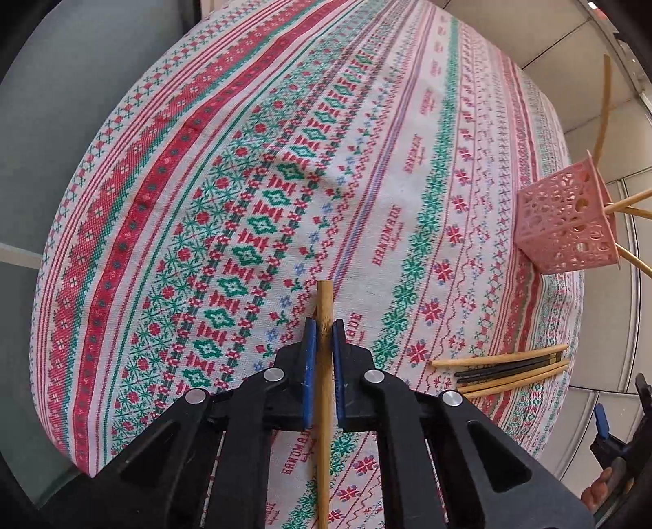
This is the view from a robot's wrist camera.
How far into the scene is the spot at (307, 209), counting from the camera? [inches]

6.4 in

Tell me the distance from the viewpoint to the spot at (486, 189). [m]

0.206 m

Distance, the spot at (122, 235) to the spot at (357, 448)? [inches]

8.9 in

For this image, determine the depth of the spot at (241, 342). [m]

0.144 m

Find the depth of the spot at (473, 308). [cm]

18.4 cm

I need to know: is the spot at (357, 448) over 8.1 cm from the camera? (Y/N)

Y

